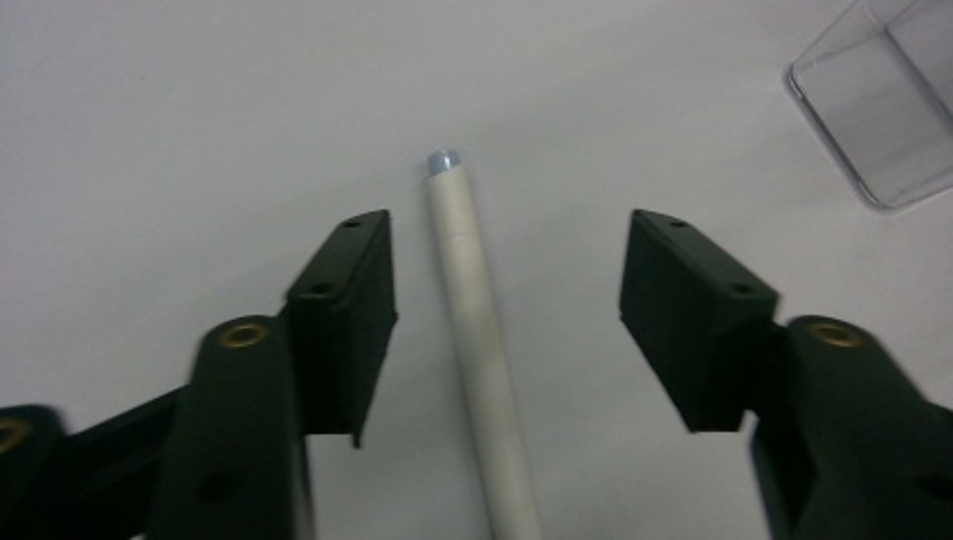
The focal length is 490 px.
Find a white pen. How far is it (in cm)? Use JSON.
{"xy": [477, 338], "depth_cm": 14.1}
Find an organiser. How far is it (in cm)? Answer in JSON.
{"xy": [886, 111], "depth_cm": 17.0}
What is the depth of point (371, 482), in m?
0.14
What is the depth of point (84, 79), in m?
0.17
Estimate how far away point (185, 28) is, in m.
0.18
